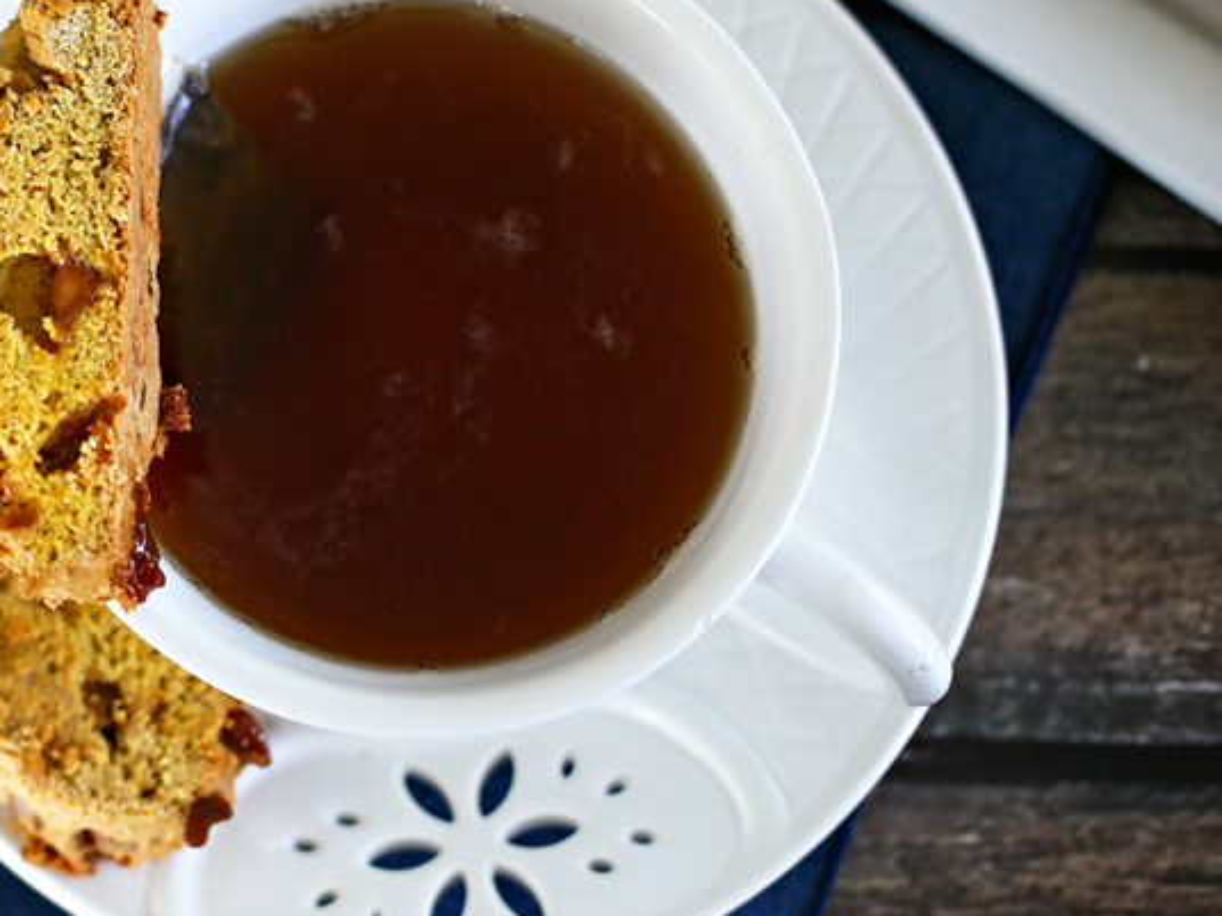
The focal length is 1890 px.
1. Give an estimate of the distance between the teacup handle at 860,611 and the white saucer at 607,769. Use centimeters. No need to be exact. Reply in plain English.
I get 6 cm.
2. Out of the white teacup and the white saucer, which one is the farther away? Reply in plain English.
The white saucer is deeper.
